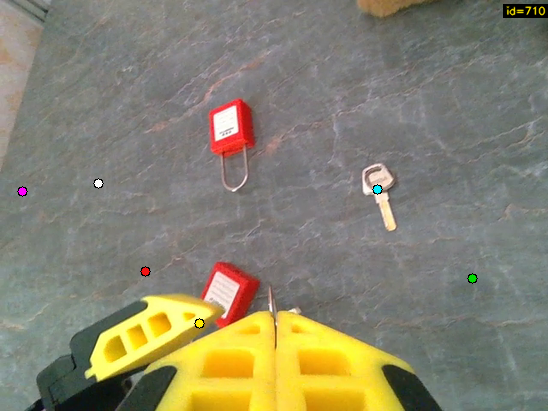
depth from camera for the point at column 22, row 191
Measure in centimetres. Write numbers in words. Fifty-two centimetres.
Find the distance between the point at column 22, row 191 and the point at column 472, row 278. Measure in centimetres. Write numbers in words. Sixty-one centimetres.
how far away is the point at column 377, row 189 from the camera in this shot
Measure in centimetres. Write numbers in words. Twenty-five centimetres.
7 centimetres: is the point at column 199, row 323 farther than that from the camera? Yes.
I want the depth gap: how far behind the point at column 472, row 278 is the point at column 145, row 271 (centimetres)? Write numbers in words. Fourteen centimetres.
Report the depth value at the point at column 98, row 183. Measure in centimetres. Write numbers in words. Forty-three centimetres.
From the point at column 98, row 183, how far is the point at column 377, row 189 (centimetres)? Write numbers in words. Thirty-five centimetres.
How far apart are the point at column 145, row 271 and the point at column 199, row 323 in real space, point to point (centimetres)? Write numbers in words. Twenty-two centimetres.
